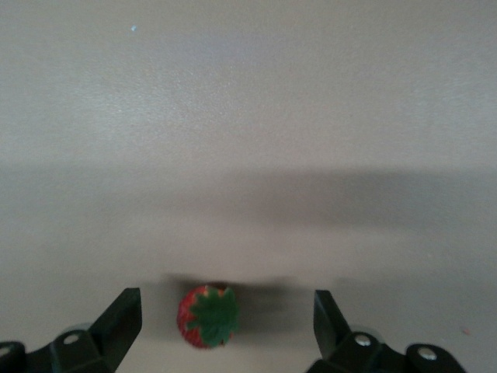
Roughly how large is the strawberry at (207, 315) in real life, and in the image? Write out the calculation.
True span ≈ 3.1 cm
Edges: (207, 285), (207, 348)
Apparent span = 348 − 285 = 63 px
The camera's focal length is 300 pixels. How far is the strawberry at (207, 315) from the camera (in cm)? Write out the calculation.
Distance = focal length × true span ÷ apparent span = 300 × 3.1 ÷ 63 = 14.8 cm
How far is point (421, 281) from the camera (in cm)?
16.2
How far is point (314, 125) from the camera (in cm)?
15.6
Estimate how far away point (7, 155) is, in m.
0.169
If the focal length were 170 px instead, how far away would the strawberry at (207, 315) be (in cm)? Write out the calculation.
Distance = focal length × true span ÷ apparent span = 170 × 3.1 ÷ 63 = 8.4 cm
